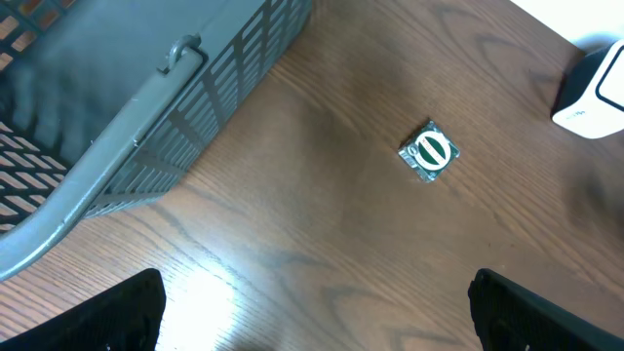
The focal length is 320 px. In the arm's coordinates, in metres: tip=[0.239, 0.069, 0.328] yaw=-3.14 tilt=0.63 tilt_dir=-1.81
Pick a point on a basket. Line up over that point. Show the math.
Basket: at (96, 174)
Going straight down, the gripper lands at: (269, 237)
Error right in the picture ≈ -0.098 m
Error up in the picture ≈ 0.043 m
Picture right, in the arm's axes = (cos(yaw), sin(yaw)) = (cos(-3.14), sin(-3.14)) = (-1.000, -0.002)
Picture up, in the arm's axes = (-sin(yaw), cos(yaw)) = (0.002, -1.000)
Move = error right * picture right + error up * picture up = -0.098 * (-1.000, -0.002) + 0.043 * (0.002, -1.000) = (0.098, -0.043) m
New position = tip + move = (0.239, 0.069) + (0.098, -0.043) = (0.337, 0.026) m
Distance to move = sqrt(0.098^2 + (-0.043)^2) = 0.107 m
Already lined up (within 0.02 m)? 0.107 >= 0.02, so no
